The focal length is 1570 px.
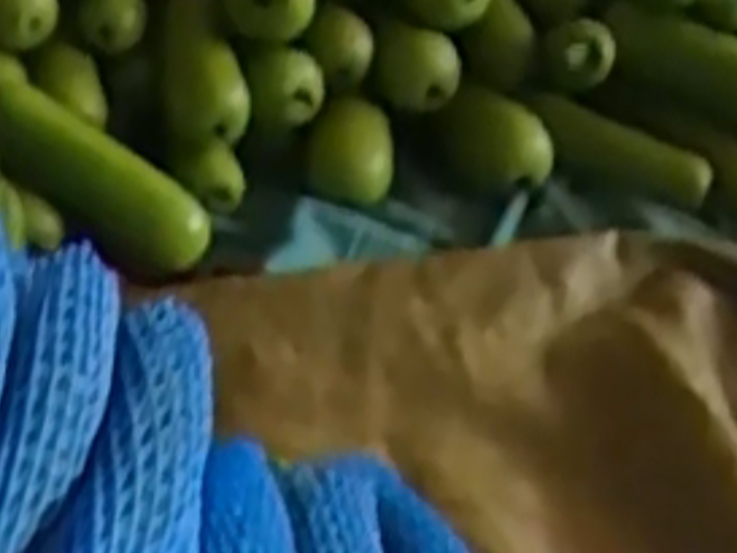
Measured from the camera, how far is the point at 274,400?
1078 mm

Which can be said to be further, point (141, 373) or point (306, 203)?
point (306, 203)

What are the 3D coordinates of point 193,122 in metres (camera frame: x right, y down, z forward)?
(-0.137, -0.120, 1.232)

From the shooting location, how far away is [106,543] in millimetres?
619

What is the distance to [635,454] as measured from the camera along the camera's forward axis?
1039 millimetres

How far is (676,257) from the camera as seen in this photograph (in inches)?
47.72

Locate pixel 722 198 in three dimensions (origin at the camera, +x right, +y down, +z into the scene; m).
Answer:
(0.305, -0.067, 1.355)

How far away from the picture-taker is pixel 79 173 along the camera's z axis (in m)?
1.179

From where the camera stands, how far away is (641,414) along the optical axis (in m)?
1.059

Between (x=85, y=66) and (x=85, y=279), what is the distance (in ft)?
1.639

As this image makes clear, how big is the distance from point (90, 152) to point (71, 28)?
0.136 m

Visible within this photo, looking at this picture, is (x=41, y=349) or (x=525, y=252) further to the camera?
(x=525, y=252)

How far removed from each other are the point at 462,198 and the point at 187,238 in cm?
26.3

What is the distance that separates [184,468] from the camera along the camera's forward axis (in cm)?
67.2

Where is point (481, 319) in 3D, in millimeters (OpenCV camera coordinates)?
(82, 31, 1138)

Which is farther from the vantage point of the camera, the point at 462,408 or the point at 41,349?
the point at 462,408

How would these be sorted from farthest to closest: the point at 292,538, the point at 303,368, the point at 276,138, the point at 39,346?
the point at 276,138 → the point at 303,368 → the point at 292,538 → the point at 39,346

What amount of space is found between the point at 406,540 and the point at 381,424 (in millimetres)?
323

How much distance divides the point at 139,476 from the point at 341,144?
0.607 metres

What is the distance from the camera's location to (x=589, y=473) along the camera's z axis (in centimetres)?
104.6

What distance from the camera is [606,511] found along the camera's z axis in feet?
3.352

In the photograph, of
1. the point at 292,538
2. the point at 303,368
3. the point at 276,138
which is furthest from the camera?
the point at 276,138

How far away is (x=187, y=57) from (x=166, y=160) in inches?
4.14
